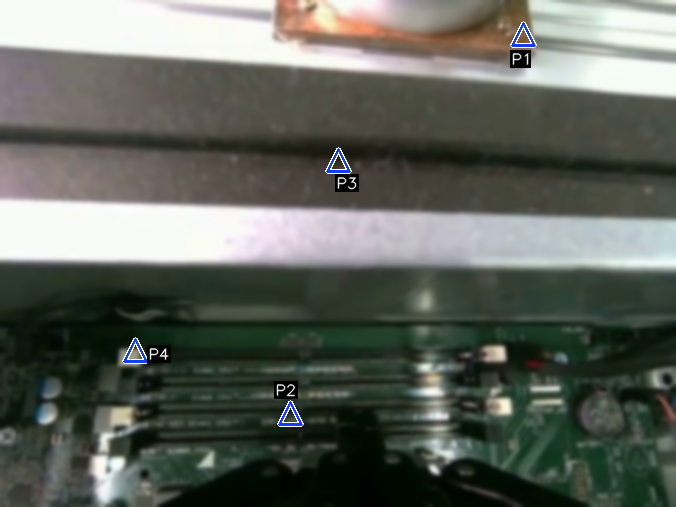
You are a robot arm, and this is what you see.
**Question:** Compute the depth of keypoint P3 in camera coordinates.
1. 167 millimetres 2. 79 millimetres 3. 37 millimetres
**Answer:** 3

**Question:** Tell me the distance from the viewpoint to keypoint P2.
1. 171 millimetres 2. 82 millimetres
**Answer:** 1

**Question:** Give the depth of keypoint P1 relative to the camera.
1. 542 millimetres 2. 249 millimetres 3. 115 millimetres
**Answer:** 2

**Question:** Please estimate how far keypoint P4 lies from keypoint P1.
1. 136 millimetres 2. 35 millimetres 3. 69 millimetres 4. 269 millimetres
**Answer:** 4

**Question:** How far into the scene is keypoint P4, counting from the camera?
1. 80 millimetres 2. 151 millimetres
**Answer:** 2

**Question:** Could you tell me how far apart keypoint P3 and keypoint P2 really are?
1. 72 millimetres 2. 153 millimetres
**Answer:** 2

